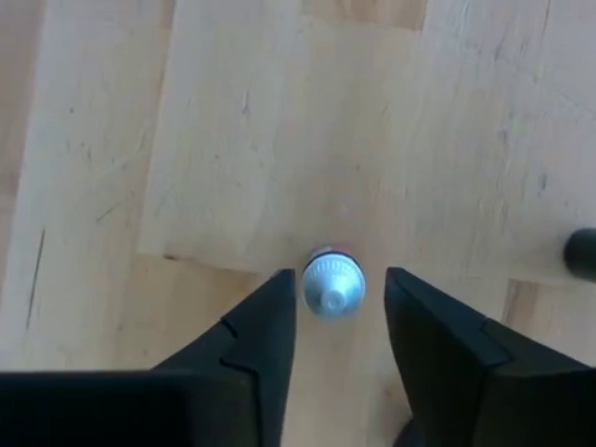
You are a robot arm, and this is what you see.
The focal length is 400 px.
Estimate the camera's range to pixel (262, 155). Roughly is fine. roughly 14 cm
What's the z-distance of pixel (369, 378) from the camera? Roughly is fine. roughly 14 cm
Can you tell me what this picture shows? A black two-fingered gripper is over a light wooden surface, with a small round, ridged, pale silvery-white object between its fingertips and dark objects partly in view at the right and bottom.
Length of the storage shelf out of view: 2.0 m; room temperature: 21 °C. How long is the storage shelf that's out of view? 2.0 m
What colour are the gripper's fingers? The gripper's fingers are black.
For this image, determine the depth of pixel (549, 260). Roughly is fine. roughly 13 cm
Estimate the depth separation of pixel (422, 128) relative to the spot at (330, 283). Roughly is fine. roughly 3 cm
